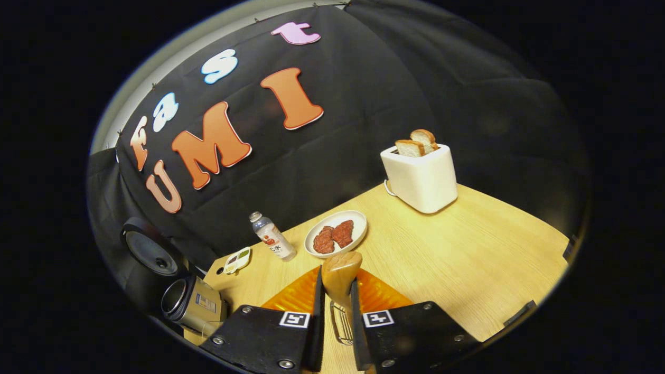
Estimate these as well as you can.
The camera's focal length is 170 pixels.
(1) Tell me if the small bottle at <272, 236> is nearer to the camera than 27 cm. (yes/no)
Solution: No
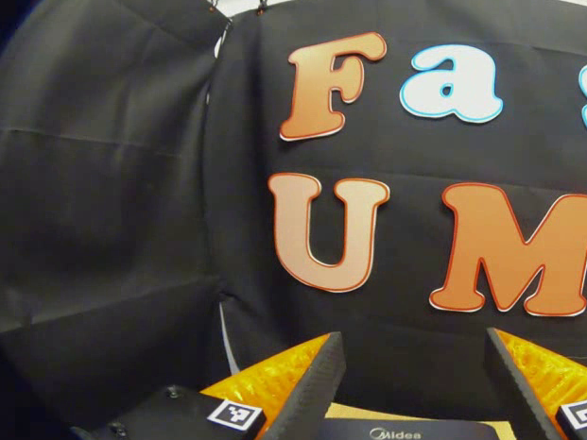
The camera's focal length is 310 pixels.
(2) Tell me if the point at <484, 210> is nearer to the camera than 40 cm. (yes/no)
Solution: No
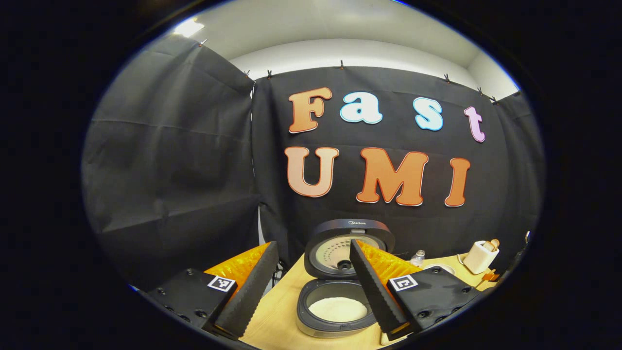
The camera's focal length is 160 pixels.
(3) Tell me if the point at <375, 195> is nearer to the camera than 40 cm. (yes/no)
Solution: No
